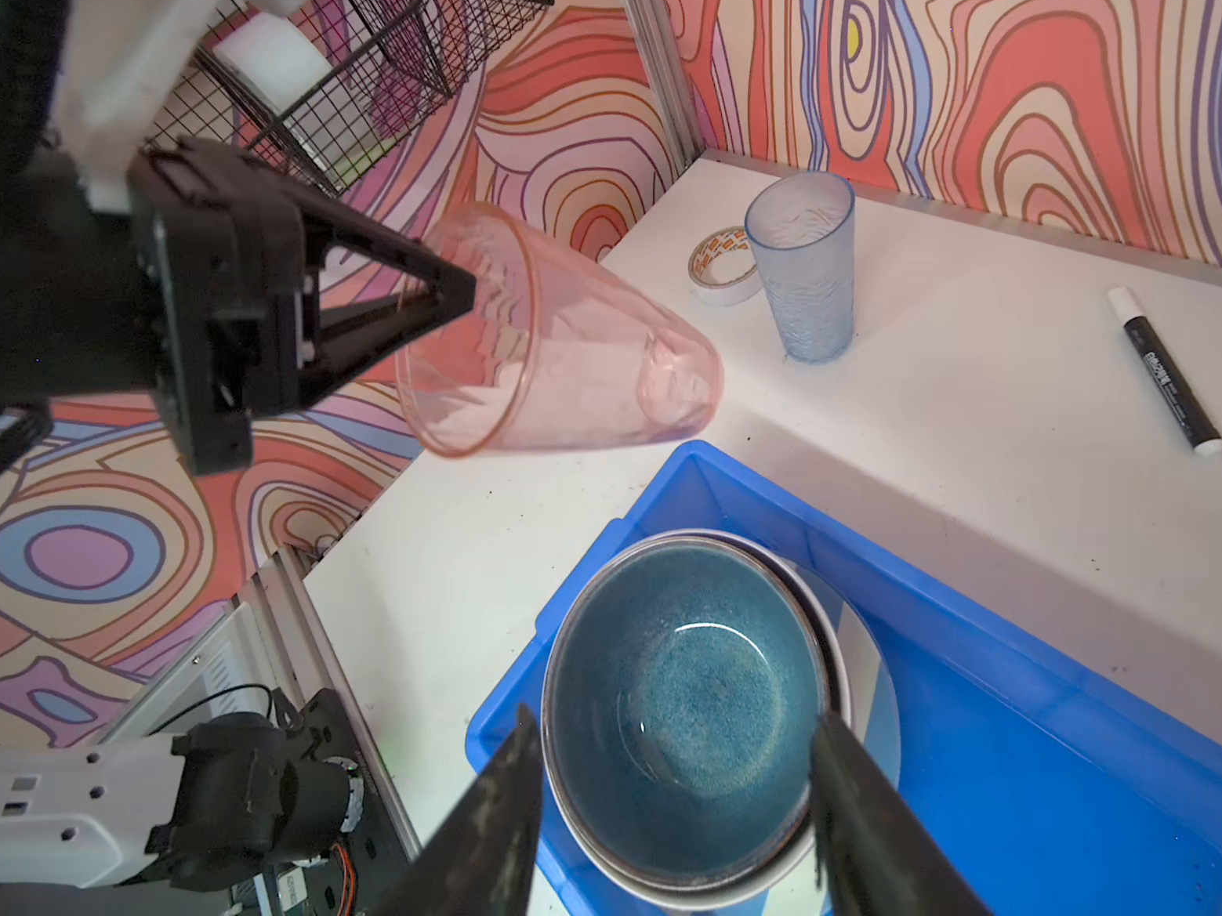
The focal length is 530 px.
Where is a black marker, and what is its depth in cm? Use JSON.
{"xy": [1205, 440], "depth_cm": 34.9}
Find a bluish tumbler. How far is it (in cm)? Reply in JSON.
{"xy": [798, 222], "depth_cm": 45.2}
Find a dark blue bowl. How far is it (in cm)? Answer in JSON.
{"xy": [683, 698], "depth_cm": 29.9}
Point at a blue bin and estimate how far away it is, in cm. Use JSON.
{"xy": [1080, 806], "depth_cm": 29.0}
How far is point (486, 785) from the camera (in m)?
0.074
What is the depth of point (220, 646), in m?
0.580
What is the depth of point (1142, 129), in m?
0.412
